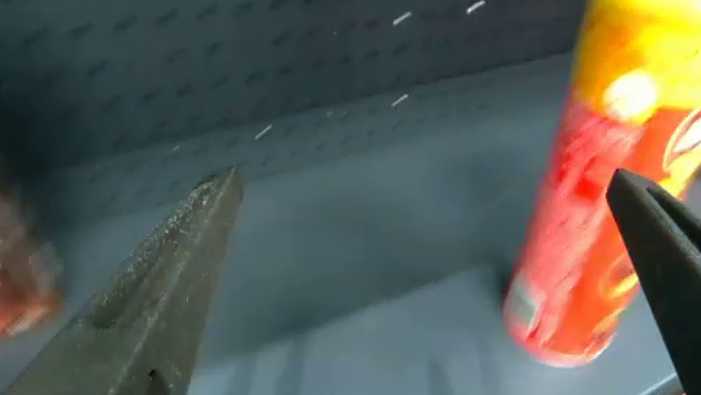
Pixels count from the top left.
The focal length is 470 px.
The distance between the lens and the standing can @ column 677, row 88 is 16.7 centimetres.
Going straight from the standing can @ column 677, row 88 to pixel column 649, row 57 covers 1.6 centimetres.
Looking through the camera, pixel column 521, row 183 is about 40.0 centimetres away.
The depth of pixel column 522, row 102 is 48.5 centimetres.
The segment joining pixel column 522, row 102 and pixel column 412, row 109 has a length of 13.0 centimetres.
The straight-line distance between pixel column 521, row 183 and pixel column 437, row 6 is 16.3 centimetres.
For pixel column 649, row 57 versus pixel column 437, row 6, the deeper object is pixel column 437, row 6.
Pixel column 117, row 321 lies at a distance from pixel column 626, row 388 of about 27.9 centimetres.
